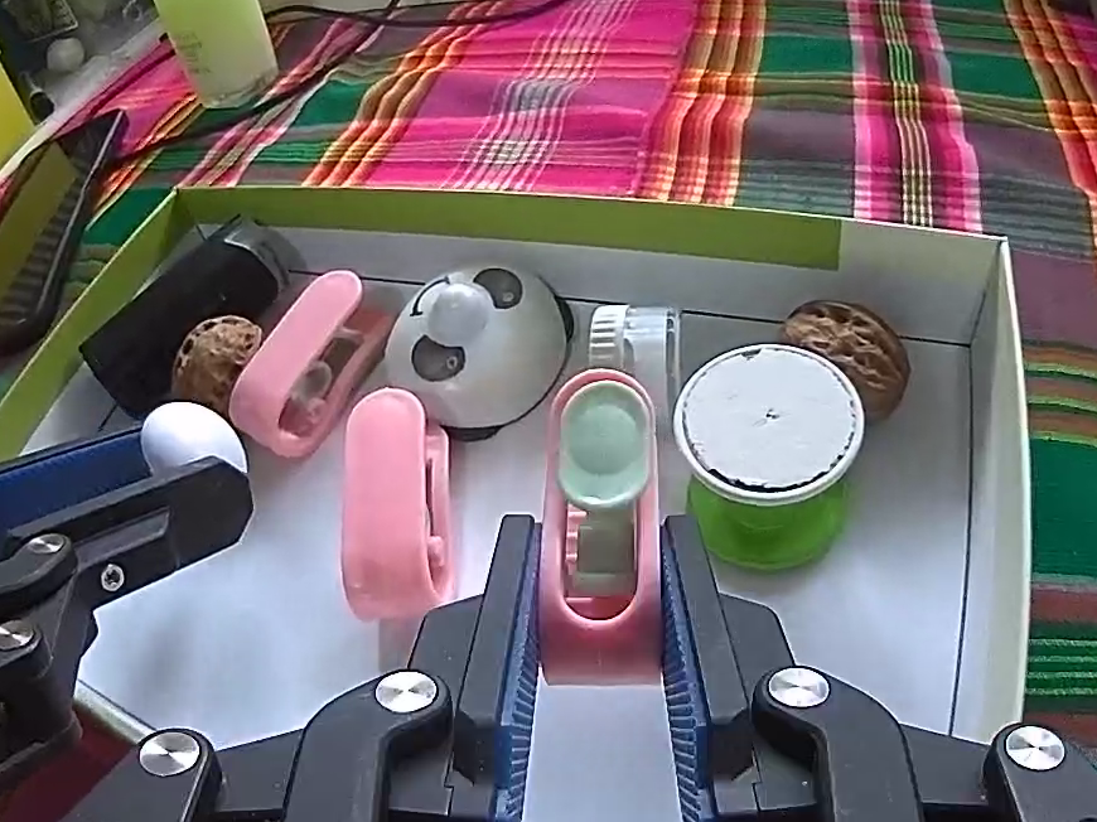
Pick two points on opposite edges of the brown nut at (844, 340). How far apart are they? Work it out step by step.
True size ≈ 2.8 cm
Endpoints: (804, 304), (903, 393)
Size in the image = √((903 - 804)² + (393 - 304)²) = 133 px
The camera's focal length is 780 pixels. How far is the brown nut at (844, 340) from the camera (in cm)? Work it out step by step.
Distance = focal length × true size / size in the image = 780 × 2.8 / 133 = 16.4 cm
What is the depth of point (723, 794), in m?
0.07
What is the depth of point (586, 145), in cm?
25.7
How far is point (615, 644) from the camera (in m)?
0.10
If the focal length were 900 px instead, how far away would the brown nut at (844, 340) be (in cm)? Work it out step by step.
Distance = focal length × true size / size in the image = 900 × 2.8 / 133 = 18.9 cm
